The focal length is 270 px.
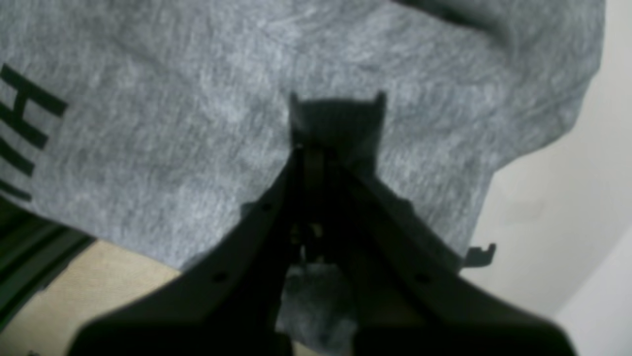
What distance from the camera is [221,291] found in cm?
5.3

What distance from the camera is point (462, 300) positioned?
0.052 metres

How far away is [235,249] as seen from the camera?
6.6 cm

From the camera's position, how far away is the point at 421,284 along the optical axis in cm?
5.6

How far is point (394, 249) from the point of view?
67 millimetres

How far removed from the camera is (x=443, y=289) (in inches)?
2.16

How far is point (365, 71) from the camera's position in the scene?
0.102 metres

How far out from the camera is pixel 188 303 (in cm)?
5.0
